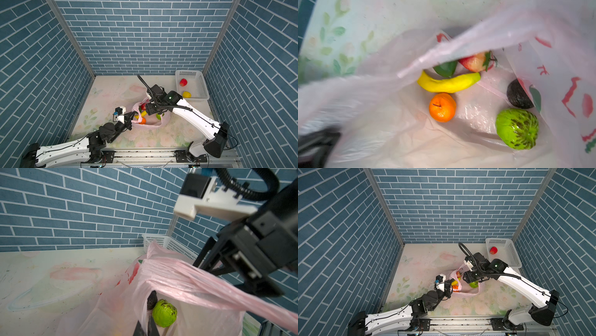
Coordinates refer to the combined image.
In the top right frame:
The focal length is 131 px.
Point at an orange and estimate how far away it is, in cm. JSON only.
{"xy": [442, 107], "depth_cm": 27.8}
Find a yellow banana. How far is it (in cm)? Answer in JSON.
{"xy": [448, 84], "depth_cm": 29.1}
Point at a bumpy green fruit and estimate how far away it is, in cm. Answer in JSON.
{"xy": [517, 128], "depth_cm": 22.7}
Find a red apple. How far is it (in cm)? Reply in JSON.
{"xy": [476, 62], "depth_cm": 26.7}
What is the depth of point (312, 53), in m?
0.439
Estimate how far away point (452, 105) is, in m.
0.285
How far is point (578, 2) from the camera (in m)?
0.269
